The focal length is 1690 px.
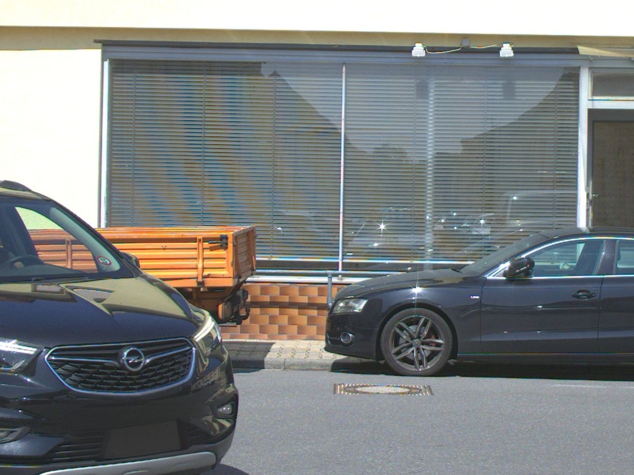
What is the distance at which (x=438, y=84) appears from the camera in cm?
1828

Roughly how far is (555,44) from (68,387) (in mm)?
11273

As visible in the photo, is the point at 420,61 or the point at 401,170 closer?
the point at 420,61

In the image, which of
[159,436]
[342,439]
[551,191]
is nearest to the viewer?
[159,436]

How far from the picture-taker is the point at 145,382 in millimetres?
8220

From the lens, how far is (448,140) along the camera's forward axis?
720 inches

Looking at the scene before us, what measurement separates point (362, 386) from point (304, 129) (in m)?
5.21

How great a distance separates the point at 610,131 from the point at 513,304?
7412 millimetres

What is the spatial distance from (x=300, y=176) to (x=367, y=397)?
5805mm

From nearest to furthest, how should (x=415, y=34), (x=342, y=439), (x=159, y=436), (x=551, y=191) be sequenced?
1. (x=159, y=436)
2. (x=342, y=439)
3. (x=415, y=34)
4. (x=551, y=191)

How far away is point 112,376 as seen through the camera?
26.4 feet

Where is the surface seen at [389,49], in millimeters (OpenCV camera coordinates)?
(775, -2010, 18093)

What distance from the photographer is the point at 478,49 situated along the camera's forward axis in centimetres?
1809

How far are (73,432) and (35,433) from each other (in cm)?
17

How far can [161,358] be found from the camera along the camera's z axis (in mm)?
8004

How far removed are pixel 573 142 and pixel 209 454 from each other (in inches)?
578

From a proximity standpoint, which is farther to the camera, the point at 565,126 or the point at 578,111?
the point at 565,126

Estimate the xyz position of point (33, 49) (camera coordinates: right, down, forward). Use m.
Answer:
(-3.07, -2.02, 18.35)

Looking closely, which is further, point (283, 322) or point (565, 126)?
point (565, 126)

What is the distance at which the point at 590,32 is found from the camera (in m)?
17.8

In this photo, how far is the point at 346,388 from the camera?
13.6 meters

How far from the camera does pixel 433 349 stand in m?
15.3

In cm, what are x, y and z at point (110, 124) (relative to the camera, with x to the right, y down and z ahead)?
(-224, -121, 1828)
